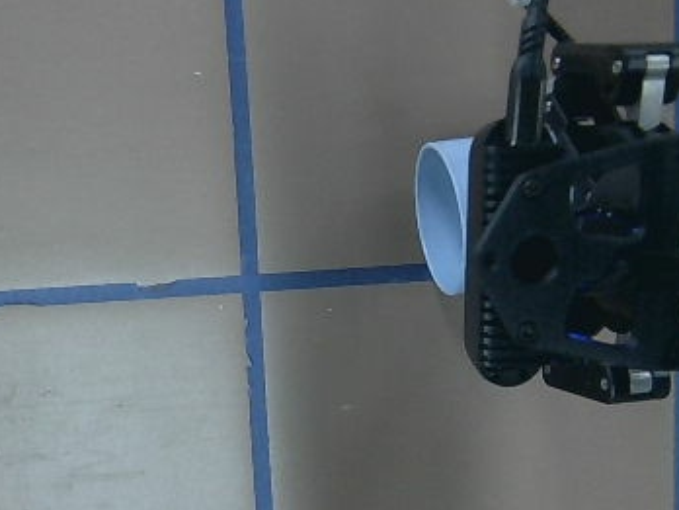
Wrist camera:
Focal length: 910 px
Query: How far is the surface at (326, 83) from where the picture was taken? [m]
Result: Approx. 0.50 m.
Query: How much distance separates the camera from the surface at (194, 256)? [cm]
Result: Approx. 49 cm.
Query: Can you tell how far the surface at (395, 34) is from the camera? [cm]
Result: Approx. 50 cm.
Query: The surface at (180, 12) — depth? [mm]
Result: Approx. 488 mm.
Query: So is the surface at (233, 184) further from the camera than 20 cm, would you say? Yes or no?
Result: Yes.
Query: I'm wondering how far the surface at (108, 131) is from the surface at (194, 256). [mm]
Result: Approx. 81 mm.
